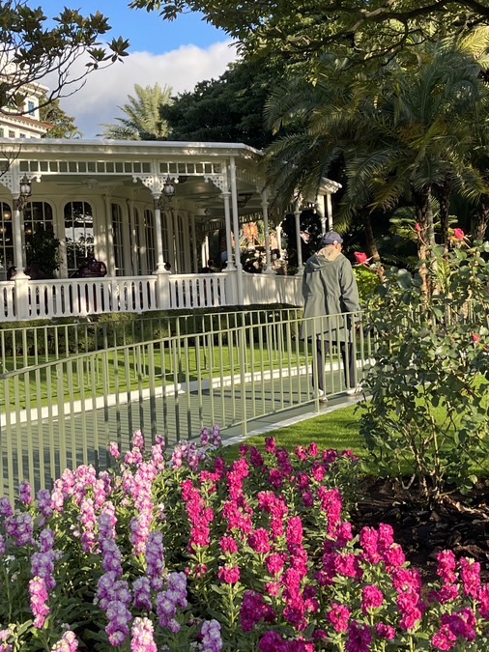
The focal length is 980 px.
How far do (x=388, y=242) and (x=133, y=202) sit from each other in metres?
13.9

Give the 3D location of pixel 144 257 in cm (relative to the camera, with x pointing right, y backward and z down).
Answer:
(-302, -2928, -208)

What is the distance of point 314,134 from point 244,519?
70.1 feet

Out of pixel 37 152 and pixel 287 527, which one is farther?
pixel 37 152

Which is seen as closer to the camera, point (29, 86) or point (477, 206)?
point (29, 86)

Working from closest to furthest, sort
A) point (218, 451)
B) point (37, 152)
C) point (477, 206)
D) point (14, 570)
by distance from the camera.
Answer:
point (14, 570), point (218, 451), point (37, 152), point (477, 206)

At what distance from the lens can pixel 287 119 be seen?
26255 millimetres

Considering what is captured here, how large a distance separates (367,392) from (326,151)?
19760 mm

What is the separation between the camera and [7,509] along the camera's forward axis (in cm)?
533

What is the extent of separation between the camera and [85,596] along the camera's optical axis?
483cm

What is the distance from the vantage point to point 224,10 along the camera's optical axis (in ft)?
37.9

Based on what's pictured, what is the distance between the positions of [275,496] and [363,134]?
2069 cm

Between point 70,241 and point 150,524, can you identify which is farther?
point 70,241

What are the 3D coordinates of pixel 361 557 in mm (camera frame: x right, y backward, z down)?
(498, -4258, 981)

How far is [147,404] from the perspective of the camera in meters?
10.2

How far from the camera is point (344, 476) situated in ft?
19.1

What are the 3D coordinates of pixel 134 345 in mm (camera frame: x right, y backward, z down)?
(-936, -8334, 158)

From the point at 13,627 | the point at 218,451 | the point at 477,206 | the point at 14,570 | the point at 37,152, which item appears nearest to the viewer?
the point at 13,627

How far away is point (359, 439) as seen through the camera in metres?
8.37

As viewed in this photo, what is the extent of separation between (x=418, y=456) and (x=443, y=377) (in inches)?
28.8

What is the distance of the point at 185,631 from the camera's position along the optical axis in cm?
380

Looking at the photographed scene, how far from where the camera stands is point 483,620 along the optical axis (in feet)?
11.3

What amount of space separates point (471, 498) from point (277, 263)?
26831 millimetres
